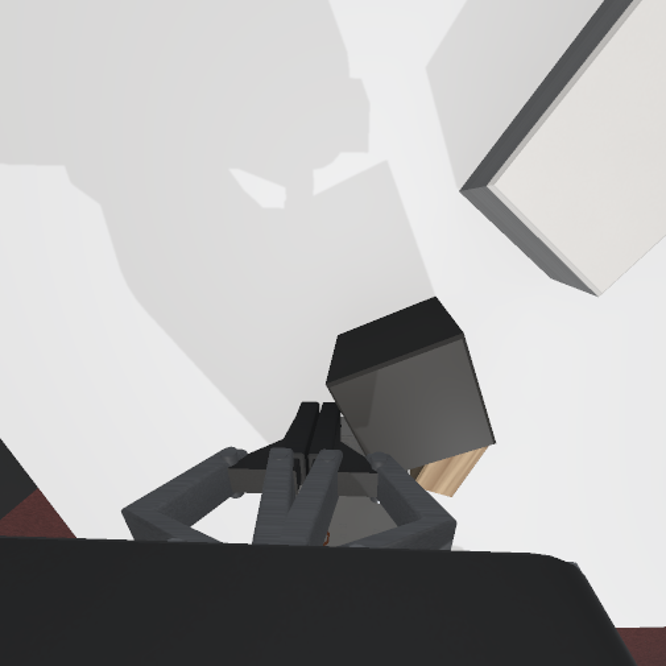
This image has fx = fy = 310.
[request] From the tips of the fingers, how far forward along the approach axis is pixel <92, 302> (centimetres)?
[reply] I'd say 2.7 cm.
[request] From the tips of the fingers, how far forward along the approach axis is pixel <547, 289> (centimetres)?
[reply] I'd say 3.0 cm.
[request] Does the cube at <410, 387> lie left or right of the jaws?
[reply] Confirmed: right.
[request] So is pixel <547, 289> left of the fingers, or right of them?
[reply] The answer is right.
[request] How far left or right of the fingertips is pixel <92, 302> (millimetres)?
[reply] Estimate: 99 mm to the left.
